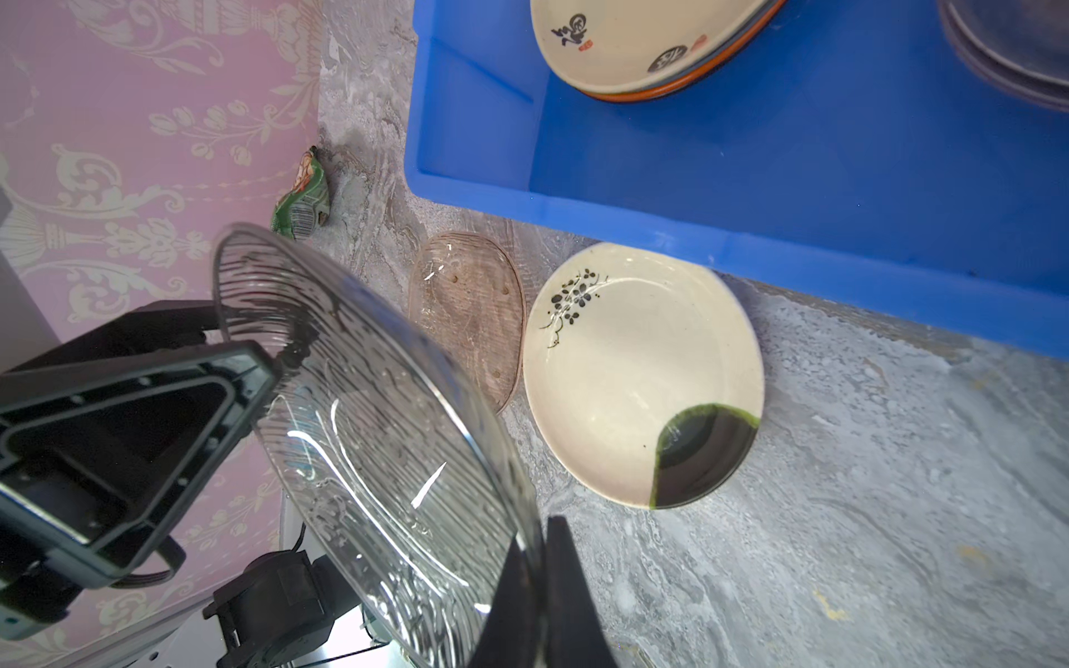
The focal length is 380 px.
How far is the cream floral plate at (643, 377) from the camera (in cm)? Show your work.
Real size ≈ 15.0 cm
Edges: (523, 355), (762, 403)
Size in pixels = √((762 − 523)² + (403 − 355)²) = 244 px
Distance from the camera = focal length × real size ÷ size in pixels = 380 × 15.0 ÷ 244 = 23.4 cm
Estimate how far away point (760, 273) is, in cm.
11.0
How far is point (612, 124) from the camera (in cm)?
23.4
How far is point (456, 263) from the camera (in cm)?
33.9
